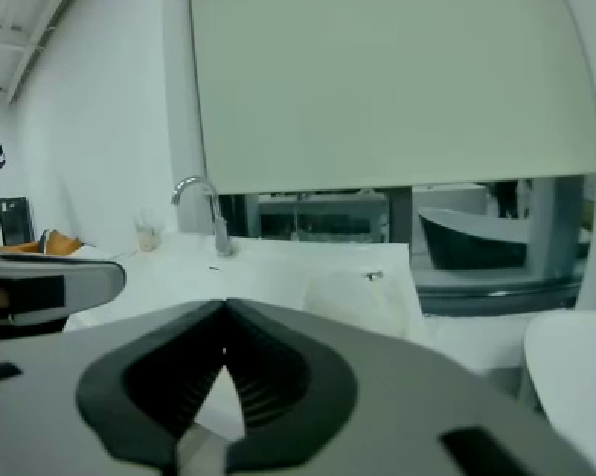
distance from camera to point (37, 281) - 8 cm
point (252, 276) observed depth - 61 cm
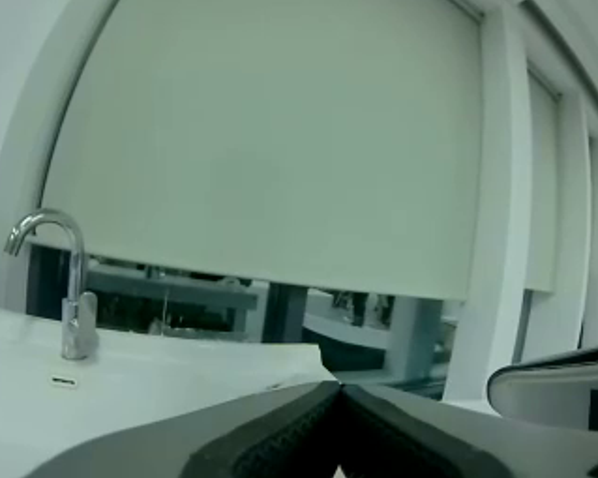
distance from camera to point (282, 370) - 57 cm
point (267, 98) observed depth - 81 cm
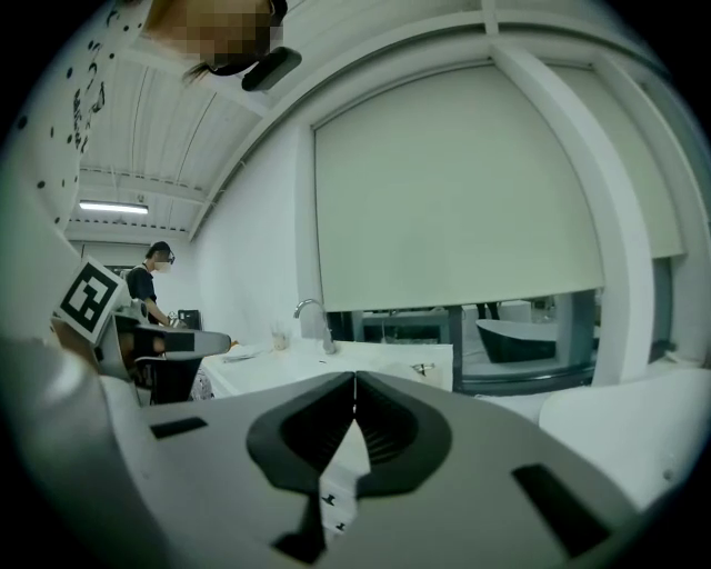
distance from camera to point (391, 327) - 142 cm
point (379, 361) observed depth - 60 cm
